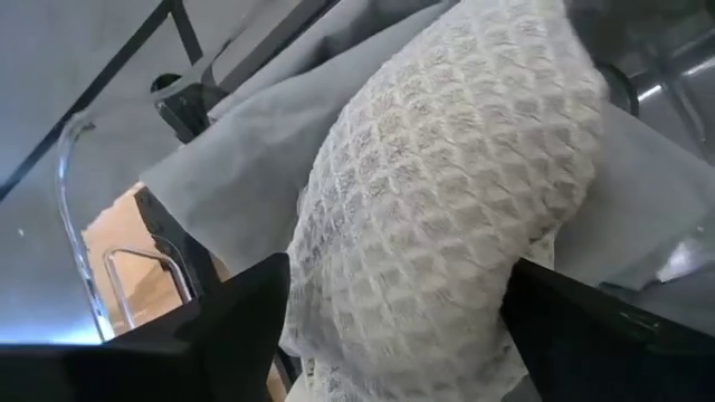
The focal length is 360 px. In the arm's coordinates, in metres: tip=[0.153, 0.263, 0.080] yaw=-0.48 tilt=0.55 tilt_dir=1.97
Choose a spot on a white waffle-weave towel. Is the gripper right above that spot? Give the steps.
White waffle-weave towel: pixel (448, 212)
Going straight down, the gripper lands at: (394, 267)
Error right in the picture ≈ 0.019 m
Error up in the picture ≈ 0.017 m
Picture right, in the arm's axes = (cos(yaw), sin(yaw)) = (cos(-0.48), sin(-0.48)) = (0.887, -0.462)
Picture up, in the arm's axes = (-sin(yaw), cos(yaw)) = (0.462, 0.887)
Move = error right × picture right + error up × picture up = 0.019 × (0.887, -0.462) + 0.017 × (0.462, 0.887) = (0.025, 0.006) m
Target = tip + move = (0.153, 0.263) + (0.025, 0.006) = (0.178, 0.269) m
Distance to move = √(0.025² + 0.006²) = 0.026 m
Lined up (within 0.02 m)? 0.026 ≥ 0.02, so no
